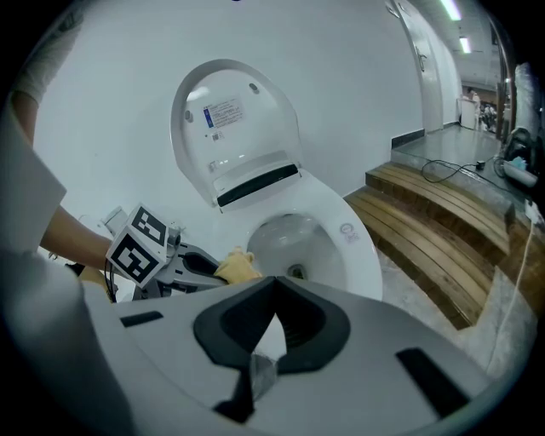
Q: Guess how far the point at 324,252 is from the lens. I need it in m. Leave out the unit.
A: 0.391
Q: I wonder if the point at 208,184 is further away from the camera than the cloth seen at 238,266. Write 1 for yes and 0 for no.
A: 1
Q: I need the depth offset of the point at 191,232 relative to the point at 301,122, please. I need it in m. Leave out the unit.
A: 0.097
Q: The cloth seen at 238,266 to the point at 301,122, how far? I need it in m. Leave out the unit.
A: 0.661
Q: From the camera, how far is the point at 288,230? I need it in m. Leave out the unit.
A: 0.482
